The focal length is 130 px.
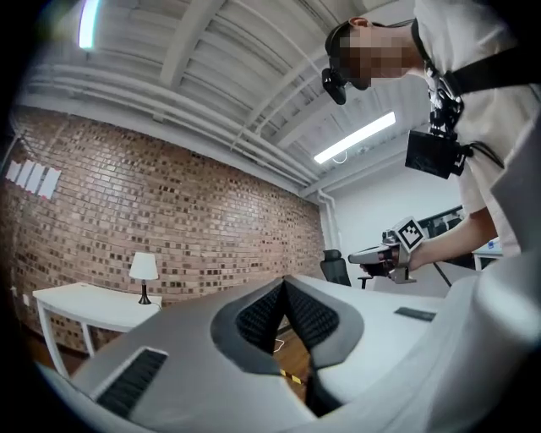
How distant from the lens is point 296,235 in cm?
216.9

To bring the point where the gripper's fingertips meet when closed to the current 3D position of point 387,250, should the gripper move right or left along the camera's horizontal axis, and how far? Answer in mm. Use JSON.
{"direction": "right", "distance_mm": 249}

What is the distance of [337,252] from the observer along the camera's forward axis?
5.835ft

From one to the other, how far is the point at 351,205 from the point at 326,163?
1.041 metres

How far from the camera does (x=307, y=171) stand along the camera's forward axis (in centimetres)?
210.4

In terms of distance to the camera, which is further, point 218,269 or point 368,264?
point 218,269

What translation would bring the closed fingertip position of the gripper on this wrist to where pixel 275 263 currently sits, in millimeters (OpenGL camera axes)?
(-26, -639, -1587)

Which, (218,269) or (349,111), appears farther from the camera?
(349,111)

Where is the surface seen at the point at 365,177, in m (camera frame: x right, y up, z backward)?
(1.882, 0.782, -2.343)

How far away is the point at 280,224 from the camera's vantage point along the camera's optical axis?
1.980m

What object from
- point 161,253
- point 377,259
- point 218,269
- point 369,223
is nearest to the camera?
point 377,259

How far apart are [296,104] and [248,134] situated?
75.7 centimetres

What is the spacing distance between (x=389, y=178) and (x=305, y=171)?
5.693ft

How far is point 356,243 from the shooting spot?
2287 millimetres

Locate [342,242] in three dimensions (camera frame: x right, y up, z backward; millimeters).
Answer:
(1386, -607, -2488)

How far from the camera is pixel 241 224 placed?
151.5cm

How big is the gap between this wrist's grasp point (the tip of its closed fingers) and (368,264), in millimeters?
289

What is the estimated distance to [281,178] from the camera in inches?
92.33

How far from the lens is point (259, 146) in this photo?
5.795 ft

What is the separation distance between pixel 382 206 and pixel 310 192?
57.37 inches

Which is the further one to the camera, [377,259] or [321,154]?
[321,154]

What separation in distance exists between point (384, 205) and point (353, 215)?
2.092 feet

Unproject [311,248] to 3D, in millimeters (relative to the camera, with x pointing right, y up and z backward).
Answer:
(664, -671, -2375)

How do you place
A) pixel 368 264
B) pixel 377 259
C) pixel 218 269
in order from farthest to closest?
1. pixel 218 269
2. pixel 368 264
3. pixel 377 259

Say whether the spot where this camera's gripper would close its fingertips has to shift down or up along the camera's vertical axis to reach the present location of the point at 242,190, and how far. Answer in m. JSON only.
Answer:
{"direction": "up", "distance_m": 0.367}

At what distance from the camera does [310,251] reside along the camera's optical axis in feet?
7.639

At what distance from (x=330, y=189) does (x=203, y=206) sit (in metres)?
2.182
